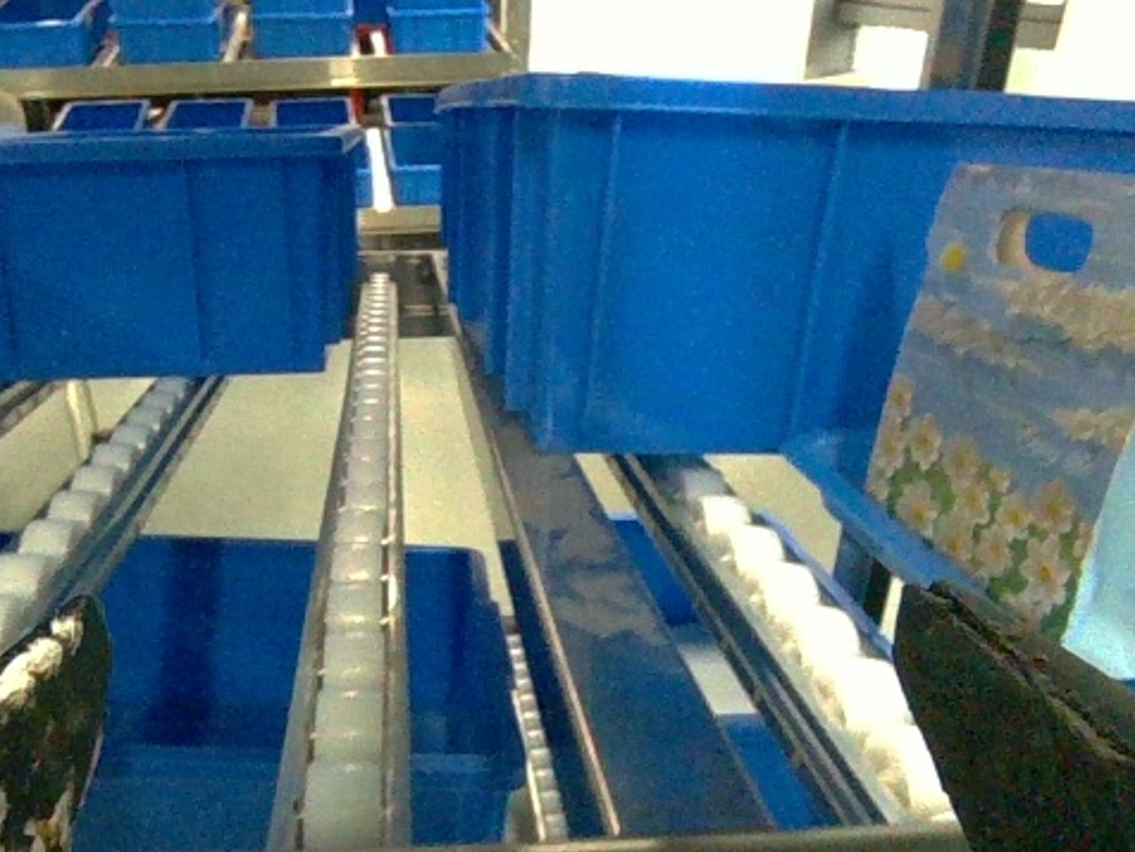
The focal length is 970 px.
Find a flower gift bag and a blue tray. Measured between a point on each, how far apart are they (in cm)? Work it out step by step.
Flower gift bag: pixel (1024, 423), depth ≈ 31.5 cm
Blue tray: pixel (754, 218), depth ≈ 42.2 cm
Offset in the image plane ≈ 10.3 cm
Depth offset = 42.2 - 31.5 = 10.7 cm
Straight-line distance = sqrt(offset in the image plane^2 + depth offset^2) = sqrt(10.3^2 + 10.7^2) = 14.9 cm
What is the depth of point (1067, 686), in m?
0.079
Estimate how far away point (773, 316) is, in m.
0.439
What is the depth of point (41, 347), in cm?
67.8
